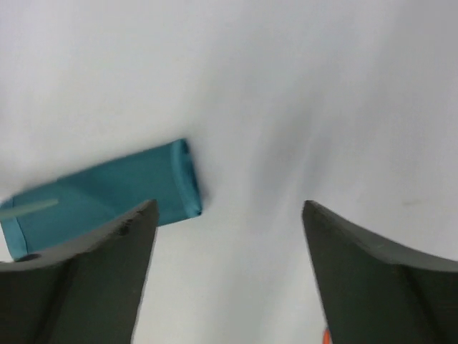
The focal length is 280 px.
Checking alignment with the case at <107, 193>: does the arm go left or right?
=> Left for the case at <107, 193>.
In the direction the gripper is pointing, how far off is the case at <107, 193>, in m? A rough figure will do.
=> The case at <107, 193> is 0.10 m ahead.
